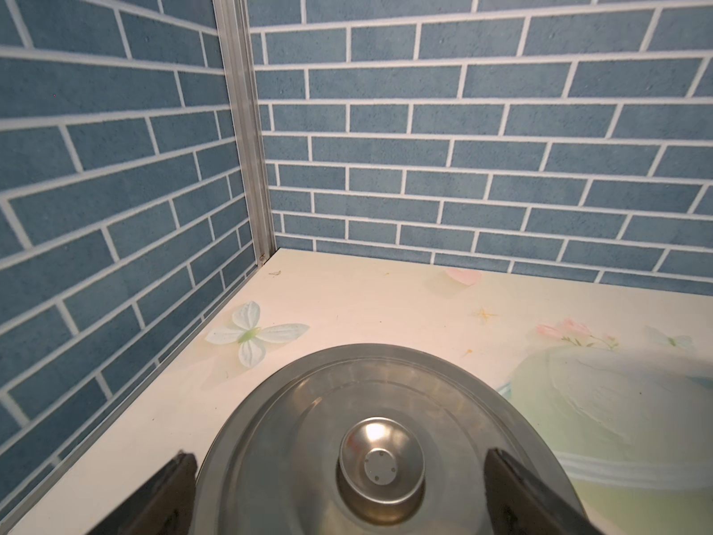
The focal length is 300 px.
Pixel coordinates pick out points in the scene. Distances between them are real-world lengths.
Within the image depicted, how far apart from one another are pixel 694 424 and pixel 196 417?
43.5cm

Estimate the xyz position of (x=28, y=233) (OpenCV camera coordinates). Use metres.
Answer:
(-0.258, -0.025, 0.223)

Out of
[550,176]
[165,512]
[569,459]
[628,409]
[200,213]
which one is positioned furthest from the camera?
[550,176]

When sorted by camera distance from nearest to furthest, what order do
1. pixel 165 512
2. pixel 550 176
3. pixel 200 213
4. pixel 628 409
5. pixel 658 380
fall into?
pixel 165 512 < pixel 628 409 < pixel 658 380 < pixel 200 213 < pixel 550 176

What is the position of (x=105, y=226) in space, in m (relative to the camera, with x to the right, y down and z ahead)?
(-0.246, -0.037, 0.283)

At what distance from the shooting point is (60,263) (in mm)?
246

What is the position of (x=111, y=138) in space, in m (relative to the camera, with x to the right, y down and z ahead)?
(-0.239, -0.117, 0.286)

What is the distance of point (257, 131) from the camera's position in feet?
1.598

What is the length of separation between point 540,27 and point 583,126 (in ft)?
0.400

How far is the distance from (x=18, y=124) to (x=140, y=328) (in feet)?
0.646

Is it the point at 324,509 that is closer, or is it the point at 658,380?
the point at 324,509

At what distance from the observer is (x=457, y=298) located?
0.413 meters

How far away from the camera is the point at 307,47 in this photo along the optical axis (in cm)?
43.3

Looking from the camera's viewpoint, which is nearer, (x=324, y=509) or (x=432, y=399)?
(x=324, y=509)

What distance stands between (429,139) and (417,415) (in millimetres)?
352

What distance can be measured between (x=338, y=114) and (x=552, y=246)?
375mm

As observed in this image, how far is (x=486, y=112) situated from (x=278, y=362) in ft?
1.308

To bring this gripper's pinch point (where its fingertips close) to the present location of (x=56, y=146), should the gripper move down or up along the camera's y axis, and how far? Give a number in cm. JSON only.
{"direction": "up", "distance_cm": 15.0}

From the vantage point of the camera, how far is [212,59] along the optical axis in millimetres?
400

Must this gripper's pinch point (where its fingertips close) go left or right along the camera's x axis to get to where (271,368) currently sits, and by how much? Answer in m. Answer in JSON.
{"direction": "left", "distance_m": 0.084}

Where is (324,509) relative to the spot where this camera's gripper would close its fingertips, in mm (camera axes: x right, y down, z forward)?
(-17, 98, 102)

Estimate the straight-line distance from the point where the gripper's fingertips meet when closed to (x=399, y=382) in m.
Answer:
0.209

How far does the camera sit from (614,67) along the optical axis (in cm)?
37.5

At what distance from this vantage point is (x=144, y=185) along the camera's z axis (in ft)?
1.059

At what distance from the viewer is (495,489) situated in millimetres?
86

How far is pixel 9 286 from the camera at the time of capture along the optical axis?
212mm
